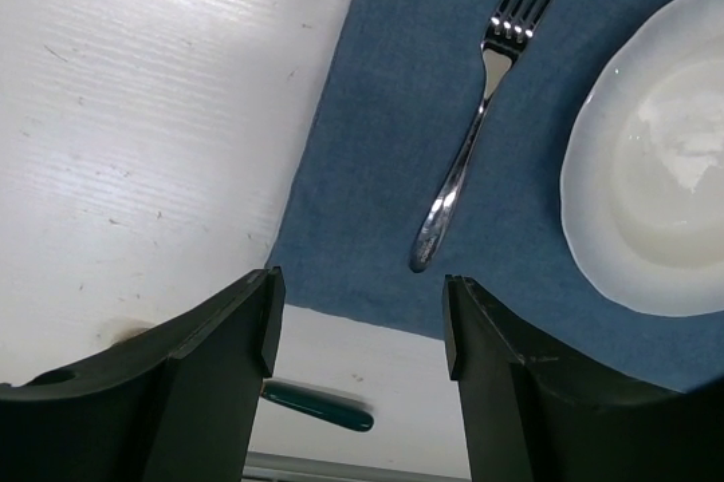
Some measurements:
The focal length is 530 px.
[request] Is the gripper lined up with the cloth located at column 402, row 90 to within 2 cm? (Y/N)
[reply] N
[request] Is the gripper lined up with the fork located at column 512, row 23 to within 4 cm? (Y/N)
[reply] N
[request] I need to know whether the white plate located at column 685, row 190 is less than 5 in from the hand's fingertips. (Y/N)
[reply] N
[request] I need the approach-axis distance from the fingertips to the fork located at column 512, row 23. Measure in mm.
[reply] Approximately 179 mm
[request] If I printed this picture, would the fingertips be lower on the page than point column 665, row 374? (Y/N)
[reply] N
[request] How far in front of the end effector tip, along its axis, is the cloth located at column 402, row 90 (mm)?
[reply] Approximately 157 mm
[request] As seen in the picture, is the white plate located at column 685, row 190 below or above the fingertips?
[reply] Above
